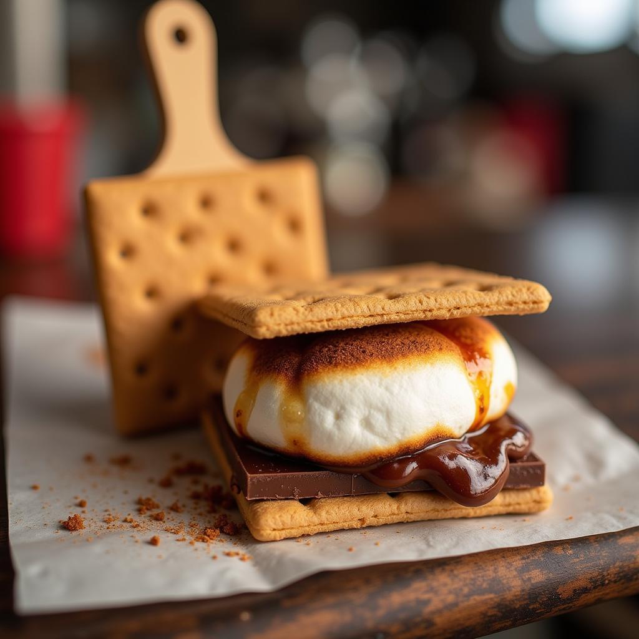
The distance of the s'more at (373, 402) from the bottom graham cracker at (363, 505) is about 0.02m.
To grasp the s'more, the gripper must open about 0.06m.
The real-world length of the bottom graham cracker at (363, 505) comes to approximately 0.06m.
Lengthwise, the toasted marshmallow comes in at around 0.06m.
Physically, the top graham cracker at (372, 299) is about 0.07m in length.
